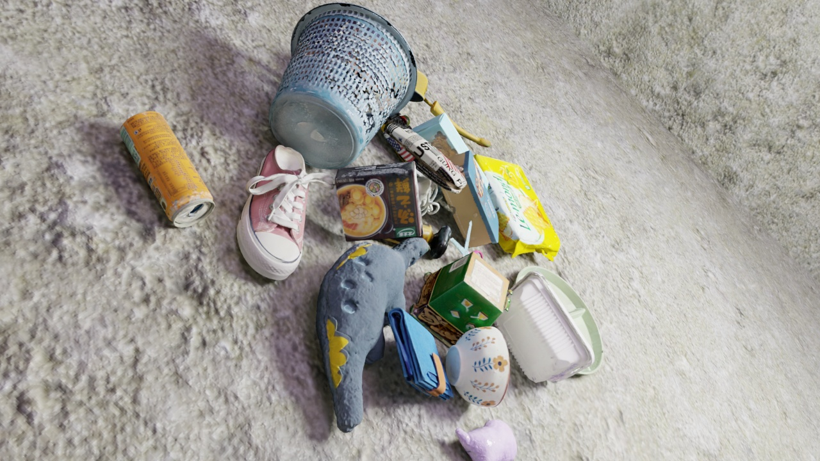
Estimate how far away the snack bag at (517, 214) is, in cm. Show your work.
Endpoints: (475, 155), (553, 260)
Actual size ~ 27.0 cm
Size in pixels = sqrt((553 - 475)**2 + (260 - 155)**2) = 131 px
Focal length ~ 590 px
Depth = focal length * actual size / size in pixels = 590 * 27.0 / 131 = 121.6 cm
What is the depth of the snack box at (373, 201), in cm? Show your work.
Endpoints: (338, 200), (418, 200)
Actual size ~ 11.8 cm
Size in pixels = 418 - 338 = 80 px
Depth = focal length * actual size / size in pixels = 590 * 11.8 / 80 = 87.0 cm
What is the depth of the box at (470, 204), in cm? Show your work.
Endpoints: (456, 153), (484, 245)
Actual size ~ 17.4 cm
Size in pixels = sqrt((484 - 456)**2 + (245 - 153)**2) = 96 px
Depth = focal length * actual size / size in pixels = 590 * 17.4 / 96 = 106.9 cm
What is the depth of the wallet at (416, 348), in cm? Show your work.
Endpoints: (401, 308), (432, 396)
Actual size ~ 12.3 cm
Size in pixels = sqrt((432 - 401)**2 + (396 - 308)**2) = 93 px
Depth = focal length * actual size / size in pixels = 590 * 12.3 / 93 = 78.0 cm
